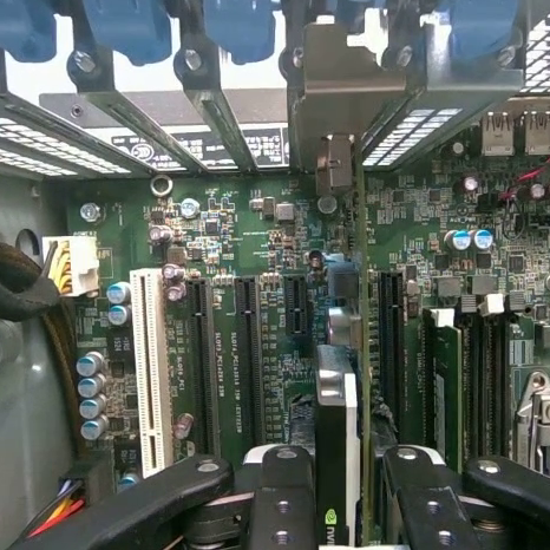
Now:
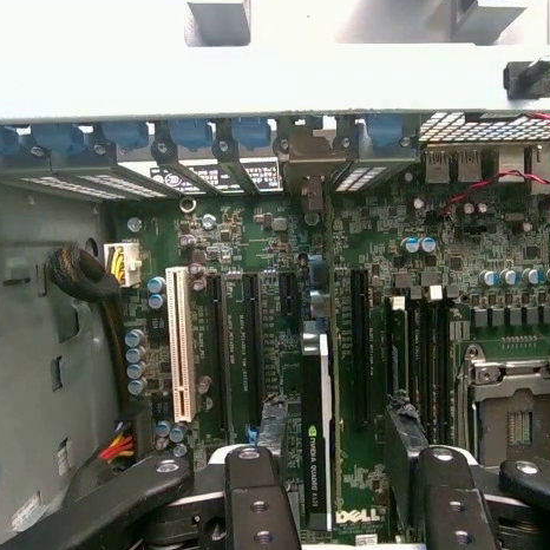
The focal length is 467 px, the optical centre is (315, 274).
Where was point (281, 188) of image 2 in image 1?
[287, 163]
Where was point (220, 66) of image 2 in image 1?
out of view
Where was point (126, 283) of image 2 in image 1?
[75, 291]
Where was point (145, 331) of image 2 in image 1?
[106, 353]
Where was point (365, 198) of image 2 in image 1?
[397, 178]
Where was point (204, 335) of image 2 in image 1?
[184, 360]
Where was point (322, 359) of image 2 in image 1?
[349, 407]
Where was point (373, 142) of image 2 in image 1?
[454, 53]
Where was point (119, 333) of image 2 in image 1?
[70, 357]
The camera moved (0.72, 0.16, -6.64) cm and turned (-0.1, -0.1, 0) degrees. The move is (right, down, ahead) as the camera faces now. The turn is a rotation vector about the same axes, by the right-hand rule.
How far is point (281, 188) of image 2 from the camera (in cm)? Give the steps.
Same point in image 1: (287, 163)
Lens distortion: small
Corrected for the turn = (287, 163) rotated by (0.1, 0.1, 0) degrees = (288, 162)
Parallax in y = 162 - 188 = -26 px
Pixels from centre = 162 - 274 = -112 px
Depth = (focal length * move down - pixels from centre * move ahead) / parallax = (467 * 0.16 - (-112) * (-6.64)) / (-26) = (74.72 - 743.68) / (-26) = -668.96 / (-26) = 25.7 cm
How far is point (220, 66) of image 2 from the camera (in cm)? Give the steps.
Same point in image 1: out of view, so can't triangulate
Depth by eye ~ 11.3 cm
